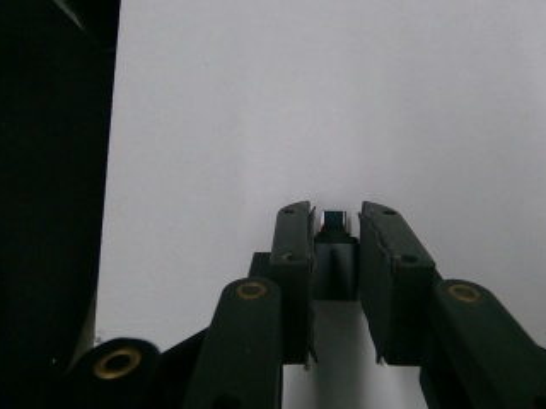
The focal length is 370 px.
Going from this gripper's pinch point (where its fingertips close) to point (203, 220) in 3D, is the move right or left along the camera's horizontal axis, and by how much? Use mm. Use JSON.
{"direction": "left", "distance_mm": 38}

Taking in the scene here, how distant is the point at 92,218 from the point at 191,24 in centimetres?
8.7

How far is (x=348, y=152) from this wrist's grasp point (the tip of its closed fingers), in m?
0.027

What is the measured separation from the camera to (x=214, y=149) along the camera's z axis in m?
0.125

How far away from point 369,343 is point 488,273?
4.1 cm

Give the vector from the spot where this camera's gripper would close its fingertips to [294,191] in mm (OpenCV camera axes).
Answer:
(-10, -11, 7)

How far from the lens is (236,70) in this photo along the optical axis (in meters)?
0.133

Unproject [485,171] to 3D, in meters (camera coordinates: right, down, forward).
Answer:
(0.068, -0.011, 0.114)

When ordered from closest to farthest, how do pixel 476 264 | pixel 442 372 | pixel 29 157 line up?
pixel 442 372 < pixel 476 264 < pixel 29 157

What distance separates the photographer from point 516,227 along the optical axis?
10.9 cm

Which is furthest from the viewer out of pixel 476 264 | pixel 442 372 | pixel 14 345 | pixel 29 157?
pixel 29 157

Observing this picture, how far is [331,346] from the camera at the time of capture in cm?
10.6

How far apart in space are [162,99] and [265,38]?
0.141ft

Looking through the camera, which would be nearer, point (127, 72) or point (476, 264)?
point (476, 264)

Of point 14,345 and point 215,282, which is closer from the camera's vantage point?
point 215,282

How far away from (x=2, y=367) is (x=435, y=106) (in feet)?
0.562

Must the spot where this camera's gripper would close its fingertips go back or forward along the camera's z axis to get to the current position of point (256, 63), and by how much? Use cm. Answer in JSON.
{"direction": "forward", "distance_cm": 2.1}

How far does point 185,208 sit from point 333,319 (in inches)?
2.27

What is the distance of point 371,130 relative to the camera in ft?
0.400

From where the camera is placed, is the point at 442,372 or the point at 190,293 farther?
the point at 190,293

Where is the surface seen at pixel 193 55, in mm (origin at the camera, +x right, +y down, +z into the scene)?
(-28, -54, 136)

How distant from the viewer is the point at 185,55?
0.136 m

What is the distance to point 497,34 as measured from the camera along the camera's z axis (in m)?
0.127

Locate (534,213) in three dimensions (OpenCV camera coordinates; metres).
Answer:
(0.081, 0.003, 0.109)

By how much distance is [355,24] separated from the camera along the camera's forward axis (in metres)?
0.133

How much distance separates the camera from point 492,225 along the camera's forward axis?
0.110 meters

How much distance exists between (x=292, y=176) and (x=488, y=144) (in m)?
0.065
